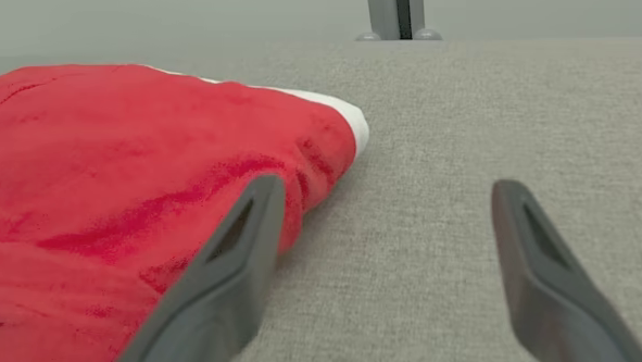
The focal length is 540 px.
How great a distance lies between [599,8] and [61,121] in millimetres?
592

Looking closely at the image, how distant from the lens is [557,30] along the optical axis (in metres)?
0.618

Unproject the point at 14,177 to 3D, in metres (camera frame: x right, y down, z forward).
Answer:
(-0.113, -0.001, 0.211)

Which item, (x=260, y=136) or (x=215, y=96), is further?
(x=215, y=96)

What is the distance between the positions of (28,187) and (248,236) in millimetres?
151

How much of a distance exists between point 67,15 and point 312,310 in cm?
76.7

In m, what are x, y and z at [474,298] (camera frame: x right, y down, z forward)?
(0.053, 0.041, 0.181)

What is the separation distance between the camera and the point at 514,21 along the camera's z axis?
24.78 inches

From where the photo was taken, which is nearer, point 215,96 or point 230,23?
point 215,96

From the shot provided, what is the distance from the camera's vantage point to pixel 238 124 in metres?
0.226

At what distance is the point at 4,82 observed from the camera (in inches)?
10.14

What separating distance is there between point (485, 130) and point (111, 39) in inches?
27.05

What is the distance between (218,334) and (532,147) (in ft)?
0.663

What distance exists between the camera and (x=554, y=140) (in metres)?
0.242

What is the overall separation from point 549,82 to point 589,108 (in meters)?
0.037

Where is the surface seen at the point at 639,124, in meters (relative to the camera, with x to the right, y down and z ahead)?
(0.158, -0.028, 0.244)

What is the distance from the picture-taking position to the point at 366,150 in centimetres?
26.2

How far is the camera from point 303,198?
207 mm

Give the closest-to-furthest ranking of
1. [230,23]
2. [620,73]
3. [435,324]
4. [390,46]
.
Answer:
1. [435,324]
2. [620,73]
3. [390,46]
4. [230,23]

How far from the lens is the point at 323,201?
236 mm

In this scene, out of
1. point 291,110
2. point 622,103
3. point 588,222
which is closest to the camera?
point 588,222

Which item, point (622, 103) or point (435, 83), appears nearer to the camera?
point (622, 103)

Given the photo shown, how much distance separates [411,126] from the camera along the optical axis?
0.899ft
